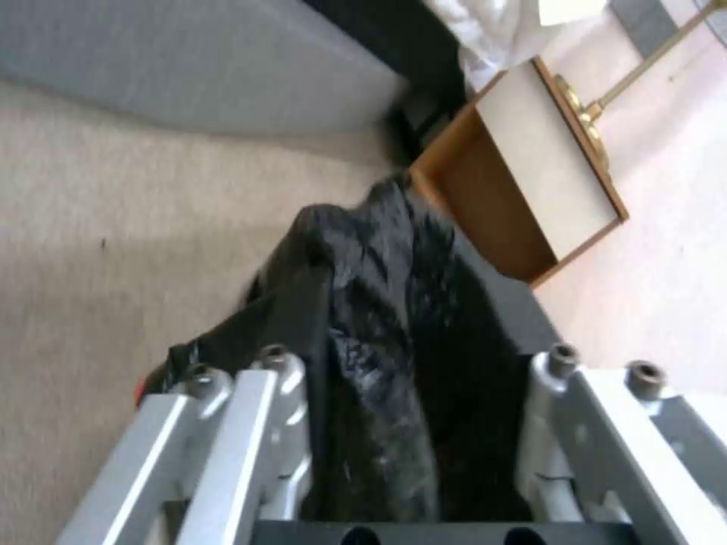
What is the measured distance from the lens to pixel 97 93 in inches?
15.81

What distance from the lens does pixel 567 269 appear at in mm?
1191

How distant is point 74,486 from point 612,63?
137.8 cm

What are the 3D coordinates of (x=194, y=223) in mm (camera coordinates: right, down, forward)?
(-210, -48, 455)

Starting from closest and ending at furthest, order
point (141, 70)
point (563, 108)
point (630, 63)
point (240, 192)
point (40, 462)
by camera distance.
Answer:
1. point (40, 462)
2. point (141, 70)
3. point (240, 192)
4. point (563, 108)
5. point (630, 63)

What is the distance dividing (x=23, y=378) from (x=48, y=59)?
0.235 m

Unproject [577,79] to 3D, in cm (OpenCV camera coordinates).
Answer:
(65.2, -45.0, 112.7)

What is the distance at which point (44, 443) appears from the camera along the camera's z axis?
0.866 feet

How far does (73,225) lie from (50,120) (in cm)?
9.5

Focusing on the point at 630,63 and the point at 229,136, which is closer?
the point at 229,136

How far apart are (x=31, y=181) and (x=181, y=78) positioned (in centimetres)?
18.1

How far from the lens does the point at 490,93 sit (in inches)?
36.94

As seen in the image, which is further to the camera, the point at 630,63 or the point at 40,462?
the point at 630,63

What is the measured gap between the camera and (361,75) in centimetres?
71.9

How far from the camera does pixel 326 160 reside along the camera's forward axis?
2.660ft

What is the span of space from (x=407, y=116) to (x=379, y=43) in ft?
2.269

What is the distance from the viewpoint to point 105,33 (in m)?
0.364

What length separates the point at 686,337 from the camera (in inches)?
42.08

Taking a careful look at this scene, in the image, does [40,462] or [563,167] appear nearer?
[40,462]

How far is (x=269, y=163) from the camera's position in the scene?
0.638 m

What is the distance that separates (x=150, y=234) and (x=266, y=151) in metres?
0.282

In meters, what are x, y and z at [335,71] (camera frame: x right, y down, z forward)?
(-0.050, -0.267, 0.645)

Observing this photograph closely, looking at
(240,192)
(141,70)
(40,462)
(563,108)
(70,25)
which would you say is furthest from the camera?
(563,108)
